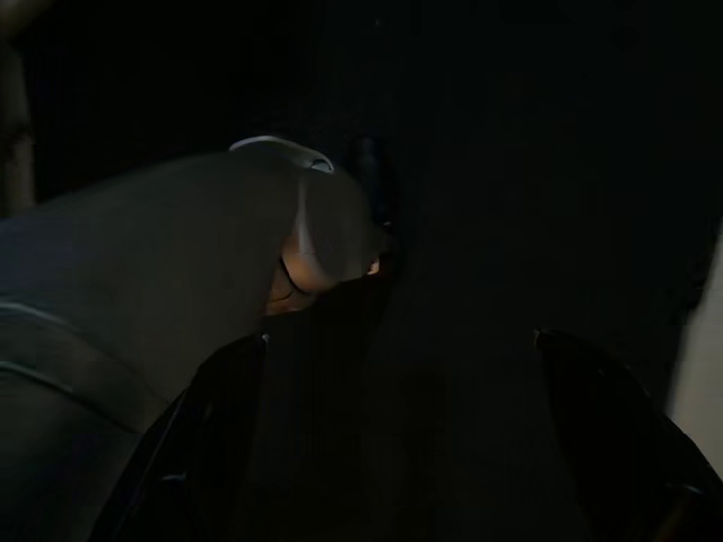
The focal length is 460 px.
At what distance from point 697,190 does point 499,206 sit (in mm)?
242

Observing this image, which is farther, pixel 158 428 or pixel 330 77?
pixel 330 77

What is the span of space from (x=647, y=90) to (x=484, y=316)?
341mm

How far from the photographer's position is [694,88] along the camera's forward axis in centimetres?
54.7

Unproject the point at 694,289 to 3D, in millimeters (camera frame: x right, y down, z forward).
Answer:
(424, 31, 582)

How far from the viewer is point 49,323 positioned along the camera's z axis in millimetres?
95

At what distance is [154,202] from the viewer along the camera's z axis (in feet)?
0.435

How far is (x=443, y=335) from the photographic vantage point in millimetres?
620

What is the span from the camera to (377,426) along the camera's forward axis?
65.2 cm

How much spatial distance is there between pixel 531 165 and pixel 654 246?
0.629ft

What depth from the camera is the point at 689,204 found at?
570 millimetres

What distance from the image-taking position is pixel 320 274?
247 millimetres

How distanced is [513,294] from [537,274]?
0.039m

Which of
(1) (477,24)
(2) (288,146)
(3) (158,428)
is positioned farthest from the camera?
(1) (477,24)

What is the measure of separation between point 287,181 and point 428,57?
42.7cm

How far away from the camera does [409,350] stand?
628 mm

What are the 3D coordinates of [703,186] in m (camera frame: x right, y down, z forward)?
(0.422, -0.098, 0.564)

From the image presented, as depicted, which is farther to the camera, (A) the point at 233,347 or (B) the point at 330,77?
(B) the point at 330,77

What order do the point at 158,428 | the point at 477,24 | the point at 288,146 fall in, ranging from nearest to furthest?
the point at 158,428, the point at 288,146, the point at 477,24

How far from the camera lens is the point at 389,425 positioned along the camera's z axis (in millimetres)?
649

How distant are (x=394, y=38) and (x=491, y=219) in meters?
0.259

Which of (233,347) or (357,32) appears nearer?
(233,347)

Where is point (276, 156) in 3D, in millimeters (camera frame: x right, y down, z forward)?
(-45, -57, 238)
